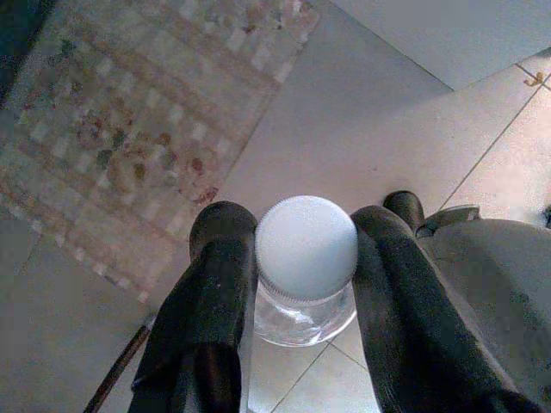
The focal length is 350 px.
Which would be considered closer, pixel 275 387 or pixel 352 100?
pixel 352 100

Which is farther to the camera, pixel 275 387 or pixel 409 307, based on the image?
pixel 275 387

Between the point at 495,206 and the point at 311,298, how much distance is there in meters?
0.634

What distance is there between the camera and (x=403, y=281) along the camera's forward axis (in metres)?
0.066

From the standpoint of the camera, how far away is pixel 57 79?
683 mm

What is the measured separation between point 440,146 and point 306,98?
24.5 centimetres

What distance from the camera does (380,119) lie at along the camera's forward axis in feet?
1.986

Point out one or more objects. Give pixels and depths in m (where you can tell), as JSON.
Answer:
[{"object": "patterned rug", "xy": [141, 120], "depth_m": 0.670}, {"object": "white-capped glass jar", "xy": [305, 268]}]

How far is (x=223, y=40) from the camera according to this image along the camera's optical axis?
0.628m

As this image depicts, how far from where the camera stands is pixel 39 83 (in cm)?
68.9

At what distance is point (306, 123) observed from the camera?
2.054 feet

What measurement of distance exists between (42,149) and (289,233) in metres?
0.792

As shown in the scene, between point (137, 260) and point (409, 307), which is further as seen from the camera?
point (137, 260)

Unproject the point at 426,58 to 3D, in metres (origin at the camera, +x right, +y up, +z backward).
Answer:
(0.231, 0.230, -0.542)

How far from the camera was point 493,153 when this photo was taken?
0.592 m

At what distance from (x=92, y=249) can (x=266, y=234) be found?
0.743 m

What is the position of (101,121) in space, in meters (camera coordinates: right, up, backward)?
(-0.346, 0.165, -0.682)

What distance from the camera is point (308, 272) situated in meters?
0.086
